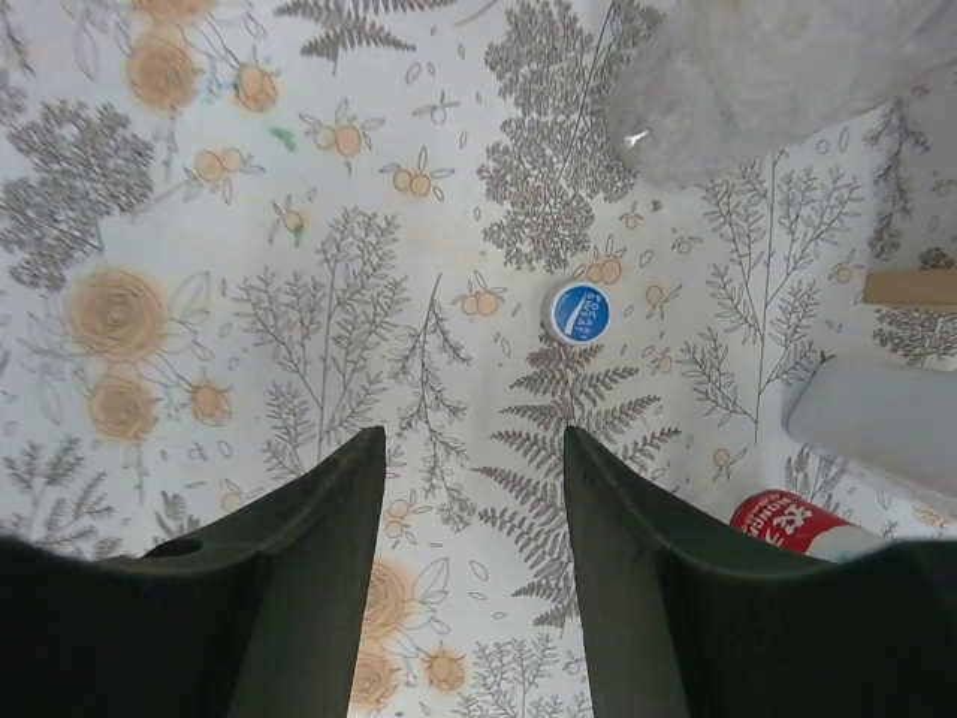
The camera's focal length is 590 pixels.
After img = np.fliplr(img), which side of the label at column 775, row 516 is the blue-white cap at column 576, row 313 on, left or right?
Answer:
Right.
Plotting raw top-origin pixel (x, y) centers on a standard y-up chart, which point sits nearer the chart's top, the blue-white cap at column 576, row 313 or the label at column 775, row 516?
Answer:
The label.
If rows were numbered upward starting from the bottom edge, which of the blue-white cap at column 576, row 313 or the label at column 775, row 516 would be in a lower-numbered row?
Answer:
The label.
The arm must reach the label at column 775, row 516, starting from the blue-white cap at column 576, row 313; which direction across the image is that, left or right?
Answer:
Right.
